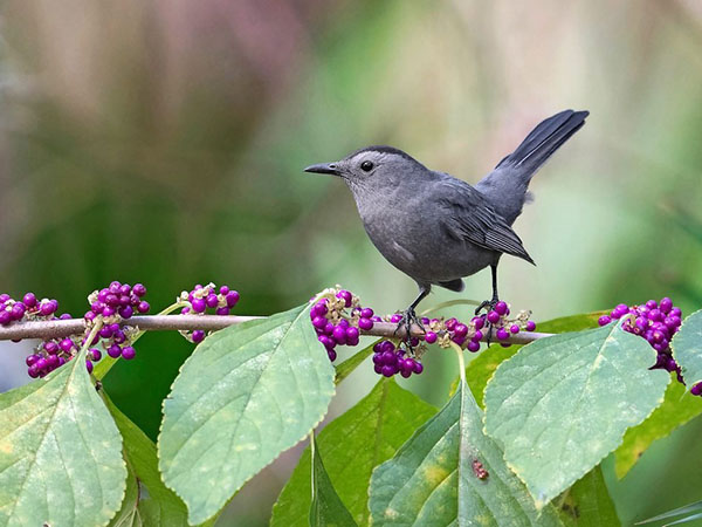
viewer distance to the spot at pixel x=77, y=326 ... 57.9 cm.
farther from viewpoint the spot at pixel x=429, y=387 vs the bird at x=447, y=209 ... The spot at pixel x=429, y=387.
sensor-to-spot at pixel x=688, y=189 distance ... 120.2 cm.
